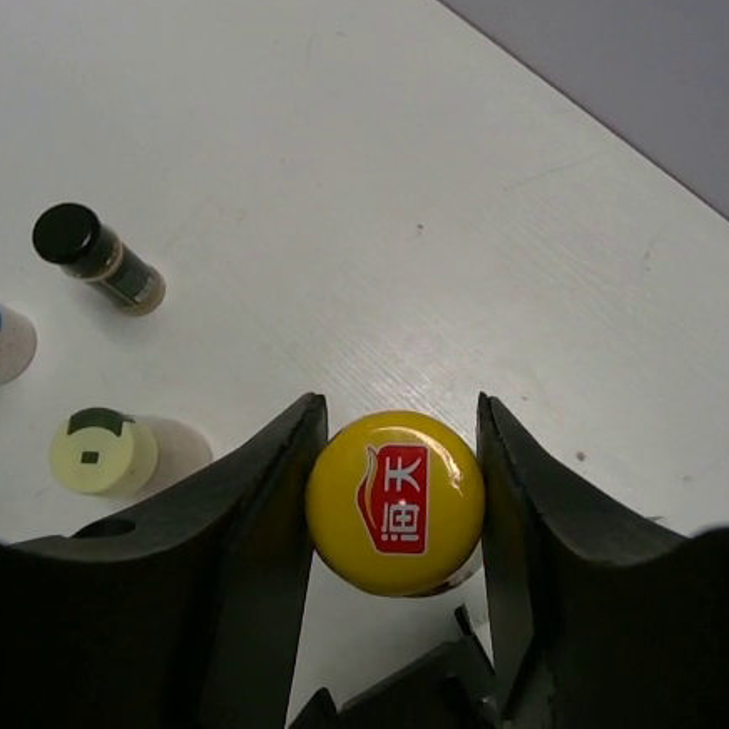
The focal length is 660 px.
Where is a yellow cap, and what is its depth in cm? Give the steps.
Position in the image: (393, 490)
Opposite edges: (395, 412), (395, 596)
Size in pixels = 596 - 412 = 184 px
Actual size ~ 3.2 cm
Depth = focal length * actual size / size in pixels = 660 * 3.2 / 184 = 11.5 cm
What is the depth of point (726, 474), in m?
0.452
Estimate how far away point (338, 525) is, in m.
0.115
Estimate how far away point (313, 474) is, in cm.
11.7
